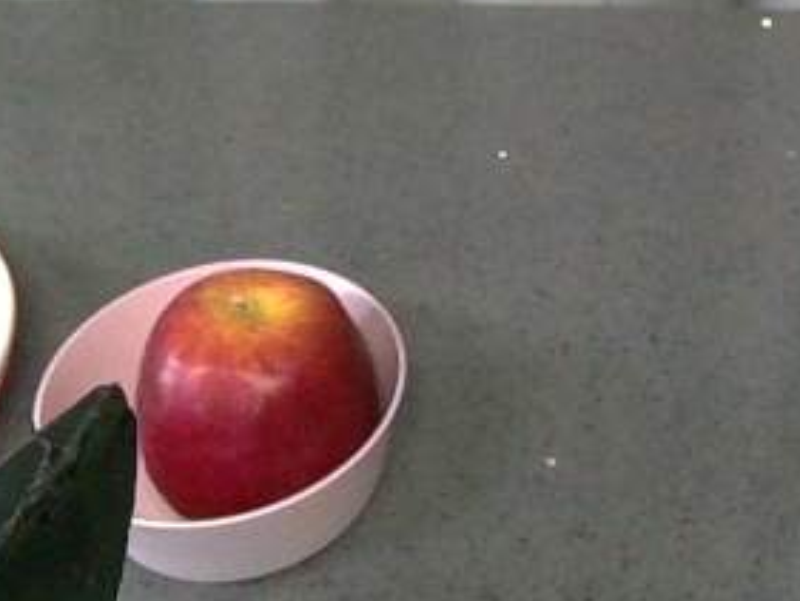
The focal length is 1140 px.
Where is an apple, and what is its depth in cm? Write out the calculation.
Location: (260, 377)
Edge pixels: (212, 273), (287, 498)
Apparent size = √((287 - 212)² + (498 - 273)²) = 237 px
Actual size ≈ 7.7 cm
Distance = focal length × actual size / apparent size = 1140 × 7.7 / 237 = 37.0 cm
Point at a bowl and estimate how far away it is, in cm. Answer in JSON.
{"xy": [240, 548], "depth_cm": 34.9}
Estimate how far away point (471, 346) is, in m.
0.457
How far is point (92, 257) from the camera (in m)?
0.508
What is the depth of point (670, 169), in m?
0.568
